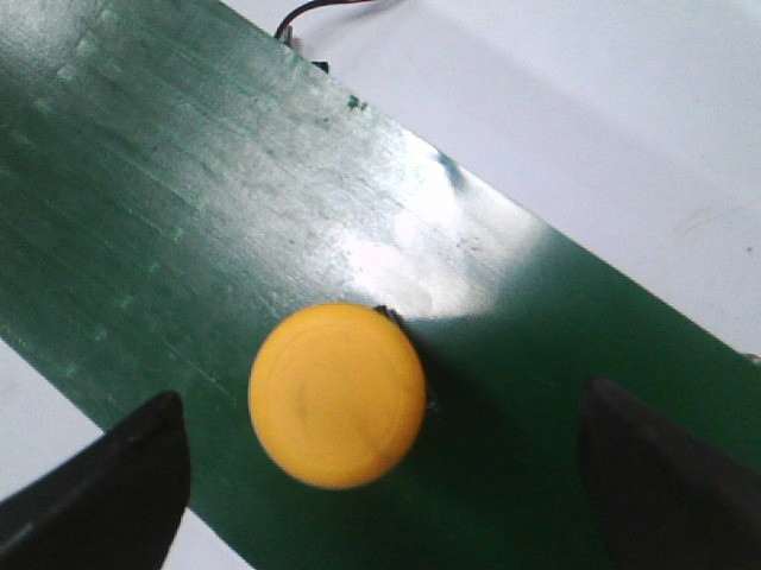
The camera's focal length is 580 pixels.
displacement to the yellow button, fingertip origin, gripper axes
Left by 0.012 metres, up by 0.003 metres and forward by 0.011 metres.

